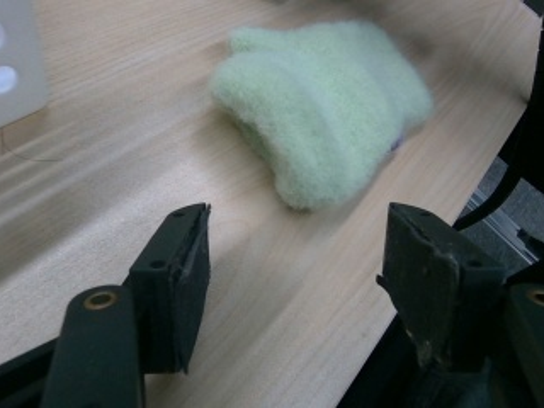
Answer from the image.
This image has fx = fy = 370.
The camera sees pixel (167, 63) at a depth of 157 mm.
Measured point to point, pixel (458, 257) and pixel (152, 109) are 119 mm apart.
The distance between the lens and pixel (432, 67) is 227 mm.
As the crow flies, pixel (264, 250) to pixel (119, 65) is 94 mm.
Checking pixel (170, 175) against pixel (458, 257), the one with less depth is pixel (458, 257).
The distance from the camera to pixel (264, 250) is 134 mm.
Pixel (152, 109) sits 144 mm from the camera.
